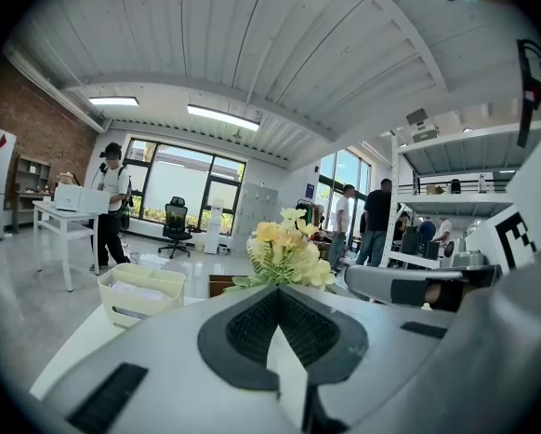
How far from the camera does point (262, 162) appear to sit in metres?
3.897

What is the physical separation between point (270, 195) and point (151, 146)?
11.901 ft

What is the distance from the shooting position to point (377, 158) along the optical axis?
4802 millimetres

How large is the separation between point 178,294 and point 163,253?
284.9 centimetres

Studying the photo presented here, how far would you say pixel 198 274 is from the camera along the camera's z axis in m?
2.000

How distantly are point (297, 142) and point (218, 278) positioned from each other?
324.5 cm

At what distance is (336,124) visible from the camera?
1.991m

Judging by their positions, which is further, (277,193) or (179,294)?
(277,193)

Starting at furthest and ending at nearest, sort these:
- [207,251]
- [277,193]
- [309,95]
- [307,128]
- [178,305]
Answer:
1. [277,193]
2. [207,251]
3. [307,128]
4. [309,95]
5. [178,305]

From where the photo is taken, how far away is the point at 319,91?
1455 millimetres

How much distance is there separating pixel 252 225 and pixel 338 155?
4310mm

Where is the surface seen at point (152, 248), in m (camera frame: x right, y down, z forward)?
(-2.485, 0.659, 2.442)

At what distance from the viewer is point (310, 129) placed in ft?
6.710

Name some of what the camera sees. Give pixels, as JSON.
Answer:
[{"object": "flowers", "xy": [286, 251]}]

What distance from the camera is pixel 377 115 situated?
1404 mm

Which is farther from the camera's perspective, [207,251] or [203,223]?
[203,223]

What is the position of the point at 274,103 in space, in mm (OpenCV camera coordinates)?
(55, -1764, 1834)

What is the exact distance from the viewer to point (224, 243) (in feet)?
11.326
